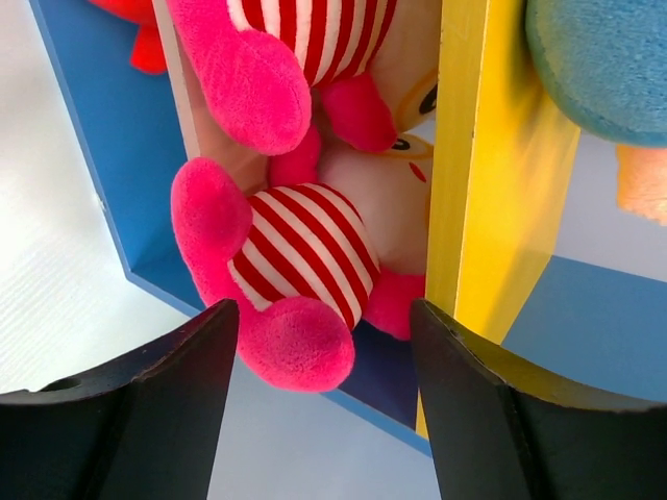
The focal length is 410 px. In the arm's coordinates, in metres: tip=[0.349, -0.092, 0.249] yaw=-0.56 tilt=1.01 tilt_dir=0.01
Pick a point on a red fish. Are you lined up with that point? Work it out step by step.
Red fish: at (147, 59)
Going straight down, the gripper lands at: (237, 275)
Offset right in the picture: about 0.071 m, ignoring height (the point only appears left of the landing spot because of the viewpoint)
Offset up in the picture: about 0.090 m
Picture right, in the arm's axes = (cos(yaw), sin(yaw)) = (cos(-0.56), sin(-0.56)) = (0.847, -0.531)
Picture up, in the arm's axes = (-sin(yaw), cos(yaw)) = (0.531, 0.847)
Move = offset right * picture right + offset up * picture up = 0.071 * (0.847, -0.531) + 0.090 * (0.531, 0.847) = (0.108, 0.039) m
Goal = tip + move = (0.349, -0.092) + (0.108, 0.039) = (0.457, -0.053) m
Length of the move = sqrt(0.108^2 + 0.039^2) = 0.115 m
Lined up (within 0.02 m)? 0.115 >= 0.02, so no
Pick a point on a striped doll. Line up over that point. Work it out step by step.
Striped doll: at (316, 257)
Going straight down, the gripper lands at: (237, 275)
Offset right in the picture: about 0.028 m
Offset up in the picture: about 0.004 m
Picture right, in the arm's axes = (cos(yaw), sin(yaw)) = (cos(-0.56), sin(-0.56)) = (0.847, -0.531)
Picture up, in the arm's axes = (-sin(yaw), cos(yaw)) = (0.531, 0.847)
Move = offset right * picture right + offset up * picture up = 0.028 * (0.847, -0.531) + 0.004 * (0.531, 0.847) = (0.026, -0.011) m
Goal = tip + move = (0.349, -0.092) + (0.026, -0.011) = (0.375, -0.103) m
Length of the move = sqrt(0.026^2 + (-0.011)^2) = 0.028 m
Lined up before moving (within 0.02 m)? 0.028 >= 0.02, so no
